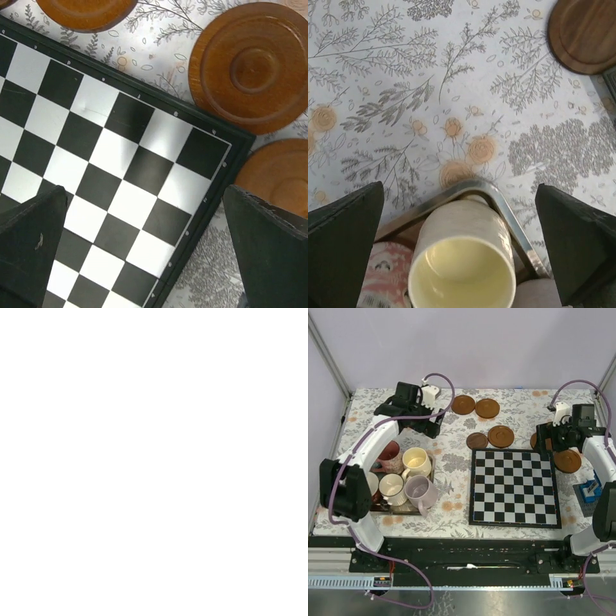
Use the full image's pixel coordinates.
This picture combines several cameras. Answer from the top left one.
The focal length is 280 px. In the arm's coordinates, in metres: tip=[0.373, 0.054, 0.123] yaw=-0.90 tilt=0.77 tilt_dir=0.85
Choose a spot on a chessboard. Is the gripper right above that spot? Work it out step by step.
Chessboard: pixel (64, 141)
Where the gripper would land: (165, 164)
Error right in the image ≈ -0.095 m
Error up in the image ≈ 0.020 m
Image right, in the arm's axes = (cos(yaw), sin(yaw)) = (cos(-0.90), sin(-0.90)) = (0.622, -0.783)
Image up, in the arm's axes = (-sin(yaw), cos(yaw)) = (0.783, 0.622)
Move = error right · image right + error up · image up = -0.095 · (0.622, -0.783) + 0.020 · (0.783, 0.622) = (-0.043, 0.087) m
Goal = tip + move = (0.373, 0.054) + (-0.043, 0.087) = (0.330, 0.141) m
Distance to move = √((-0.043)² + 0.087²) = 0.097 m
Lined up (within 0.02 m)? 0.097 ≥ 0.02, so no
